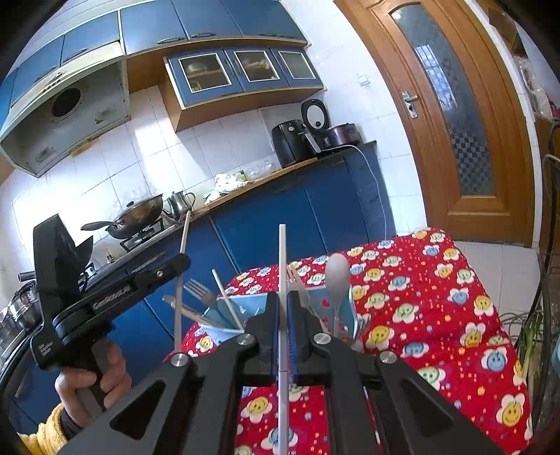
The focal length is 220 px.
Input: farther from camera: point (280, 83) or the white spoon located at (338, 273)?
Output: point (280, 83)
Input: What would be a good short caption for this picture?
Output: Robot gripper in a blue kitchen
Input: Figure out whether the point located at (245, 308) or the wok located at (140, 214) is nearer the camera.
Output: point located at (245, 308)
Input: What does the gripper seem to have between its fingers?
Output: A thin, pale stick-like utensil
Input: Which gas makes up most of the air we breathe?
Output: Nitrogen
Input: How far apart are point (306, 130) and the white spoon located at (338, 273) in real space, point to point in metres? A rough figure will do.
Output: 1.22
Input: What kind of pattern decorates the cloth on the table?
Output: It is red with smiling flowers in colours such as yellow, white and blue.
